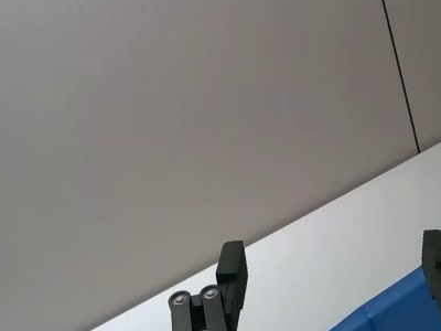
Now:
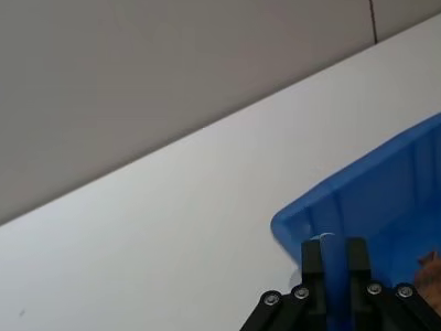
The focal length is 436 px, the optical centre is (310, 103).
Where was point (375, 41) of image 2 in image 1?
[417, 150]
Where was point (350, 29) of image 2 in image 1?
[390, 140]
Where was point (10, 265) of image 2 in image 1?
out of view
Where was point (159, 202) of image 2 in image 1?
hidden
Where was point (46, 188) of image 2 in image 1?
[103, 307]
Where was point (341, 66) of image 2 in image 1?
[383, 178]
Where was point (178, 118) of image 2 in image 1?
[226, 235]
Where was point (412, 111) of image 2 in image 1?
out of view
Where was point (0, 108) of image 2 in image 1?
[69, 231]
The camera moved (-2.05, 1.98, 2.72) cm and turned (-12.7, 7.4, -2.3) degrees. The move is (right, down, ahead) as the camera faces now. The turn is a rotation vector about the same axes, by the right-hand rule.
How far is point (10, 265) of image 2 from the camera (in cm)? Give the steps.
In image 1: out of view, so can't triangulate
Depth ≈ 38.4 cm
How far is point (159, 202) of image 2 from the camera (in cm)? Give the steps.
In image 1: hidden, so can't triangulate
Depth ≈ 42.2 cm
